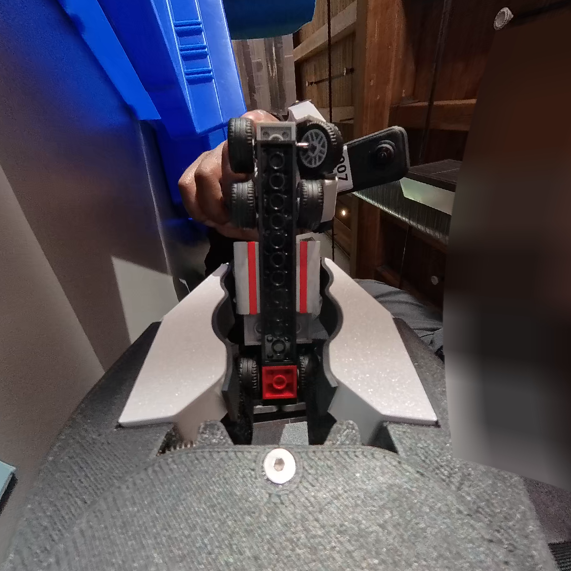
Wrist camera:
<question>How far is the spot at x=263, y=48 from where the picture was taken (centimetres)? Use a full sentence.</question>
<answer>From the look of it, the spot at x=263, y=48 is 137.0 centimetres from the camera.</answer>
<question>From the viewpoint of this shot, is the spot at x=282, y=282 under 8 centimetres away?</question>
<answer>no</answer>
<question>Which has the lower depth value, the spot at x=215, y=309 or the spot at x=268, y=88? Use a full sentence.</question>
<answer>When the spot at x=215, y=309 and the spot at x=268, y=88 are compared by distance to the camera, the closer is the spot at x=215, y=309.</answer>
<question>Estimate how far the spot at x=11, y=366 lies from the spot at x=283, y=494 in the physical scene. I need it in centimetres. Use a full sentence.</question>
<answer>Measured in 3D, the distance from the spot at x=283, y=494 to the spot at x=11, y=366 is 8.0 centimetres.</answer>
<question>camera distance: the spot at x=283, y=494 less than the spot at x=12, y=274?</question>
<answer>yes</answer>
